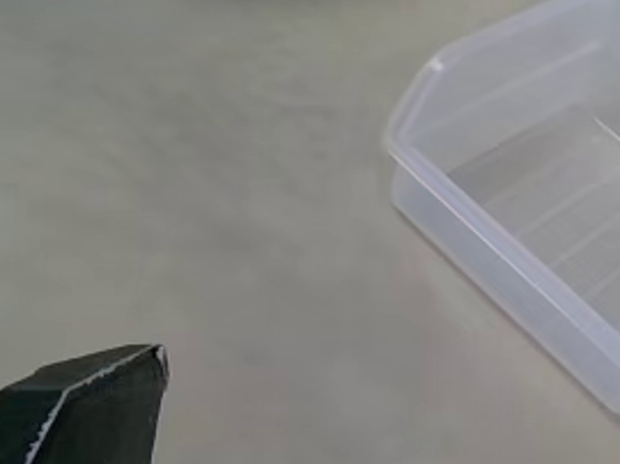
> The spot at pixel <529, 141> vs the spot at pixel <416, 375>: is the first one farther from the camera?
Yes.
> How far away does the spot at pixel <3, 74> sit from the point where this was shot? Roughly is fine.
11 inches.
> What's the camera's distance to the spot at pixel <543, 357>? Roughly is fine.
The camera is 10 inches from the spot at pixel <543, 357>.
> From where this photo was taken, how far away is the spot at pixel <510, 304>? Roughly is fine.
Maybe 10 inches.
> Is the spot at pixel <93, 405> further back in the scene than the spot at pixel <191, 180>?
No.
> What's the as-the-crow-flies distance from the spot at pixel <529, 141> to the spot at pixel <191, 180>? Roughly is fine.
The distance is about 5 inches.
